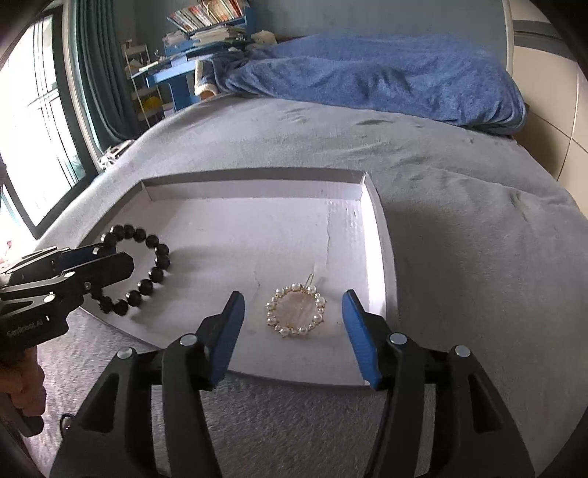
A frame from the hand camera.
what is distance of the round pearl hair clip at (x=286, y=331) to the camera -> 0.131 m
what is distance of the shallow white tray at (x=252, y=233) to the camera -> 0.205 m
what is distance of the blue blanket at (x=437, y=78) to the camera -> 0.520 m
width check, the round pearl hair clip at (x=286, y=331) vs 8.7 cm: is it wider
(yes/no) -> no
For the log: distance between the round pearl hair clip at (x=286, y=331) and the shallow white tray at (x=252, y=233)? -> 0.102 m
